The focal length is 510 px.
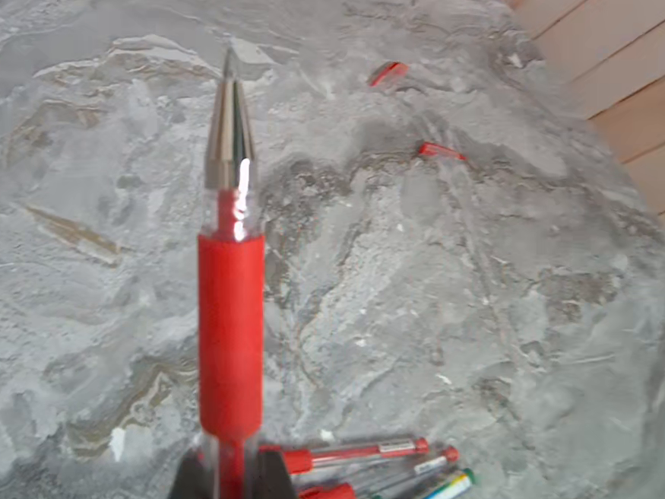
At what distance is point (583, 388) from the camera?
44.6 centimetres

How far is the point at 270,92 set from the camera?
1.138 ft

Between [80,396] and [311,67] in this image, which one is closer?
[80,396]

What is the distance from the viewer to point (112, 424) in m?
0.225

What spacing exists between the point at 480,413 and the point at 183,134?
0.833 feet

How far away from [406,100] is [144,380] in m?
0.304

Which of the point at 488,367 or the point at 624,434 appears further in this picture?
the point at 624,434

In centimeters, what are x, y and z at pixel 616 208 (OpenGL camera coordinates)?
(28.0, 4.5, -58.9)

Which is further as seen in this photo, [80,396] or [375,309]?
[375,309]

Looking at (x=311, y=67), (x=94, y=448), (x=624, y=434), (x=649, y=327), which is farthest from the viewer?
(x=649, y=327)

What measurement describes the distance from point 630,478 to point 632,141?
39.0cm

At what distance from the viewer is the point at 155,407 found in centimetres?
23.9

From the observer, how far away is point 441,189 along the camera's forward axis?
424 mm

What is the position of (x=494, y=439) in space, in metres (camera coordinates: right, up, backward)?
(0.097, -0.110, -0.370)

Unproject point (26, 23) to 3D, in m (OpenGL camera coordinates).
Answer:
(-0.171, 0.118, -0.249)

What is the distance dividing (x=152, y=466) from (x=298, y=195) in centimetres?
17.1

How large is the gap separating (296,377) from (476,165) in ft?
0.851

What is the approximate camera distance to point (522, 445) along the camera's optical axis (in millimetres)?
385

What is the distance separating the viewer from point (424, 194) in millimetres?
410

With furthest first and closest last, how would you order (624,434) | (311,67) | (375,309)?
(624,434)
(311,67)
(375,309)

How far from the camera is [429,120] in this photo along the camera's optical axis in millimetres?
448

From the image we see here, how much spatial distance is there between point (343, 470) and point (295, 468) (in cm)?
3.7

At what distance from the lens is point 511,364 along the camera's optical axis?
0.405m
